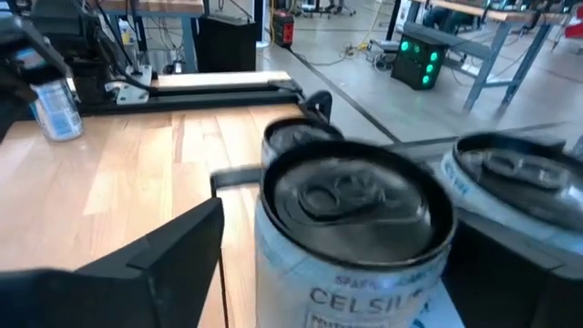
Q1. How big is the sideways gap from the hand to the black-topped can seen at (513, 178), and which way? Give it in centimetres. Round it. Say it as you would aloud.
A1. Right by six centimetres

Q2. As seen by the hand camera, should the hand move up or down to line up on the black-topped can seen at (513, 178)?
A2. Up

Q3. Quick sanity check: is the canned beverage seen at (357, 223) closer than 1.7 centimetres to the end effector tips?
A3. No

